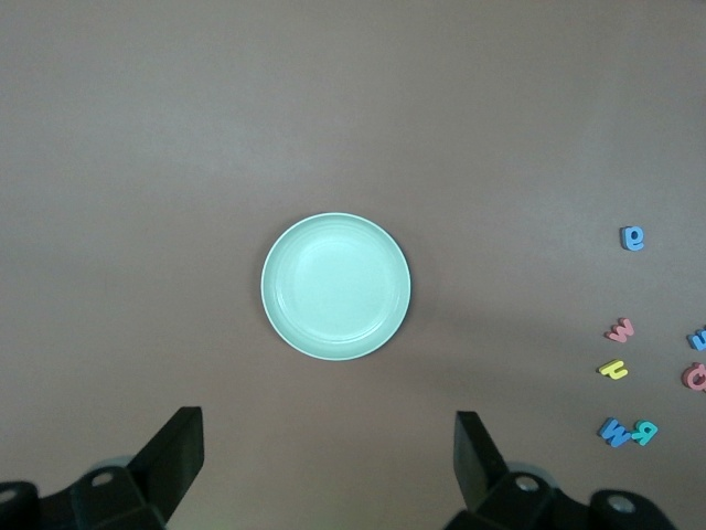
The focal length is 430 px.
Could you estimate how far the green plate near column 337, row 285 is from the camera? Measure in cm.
Along the camera's viewing axis, the green plate near column 337, row 285 is 58.8 cm out.

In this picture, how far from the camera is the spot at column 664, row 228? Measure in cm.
The range from the camera to the spot at column 664, row 228 is 58.9 cm.

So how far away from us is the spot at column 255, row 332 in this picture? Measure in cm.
The estimated depth of the spot at column 255, row 332 from the camera is 59.9 cm.

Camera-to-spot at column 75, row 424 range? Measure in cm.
Seen from the camera, the spot at column 75, row 424 lies at a depth of 61.1 cm.

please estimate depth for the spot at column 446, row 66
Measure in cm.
The depth at the spot at column 446, row 66 is 55.9 cm.

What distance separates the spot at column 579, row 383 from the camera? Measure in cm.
The range from the camera to the spot at column 579, row 383 is 61.4 cm.

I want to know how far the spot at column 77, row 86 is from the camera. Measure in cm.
The camera is separated from the spot at column 77, row 86 by 55.7 cm.

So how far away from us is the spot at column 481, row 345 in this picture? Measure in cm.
The spot at column 481, row 345 sits 60.5 cm from the camera.

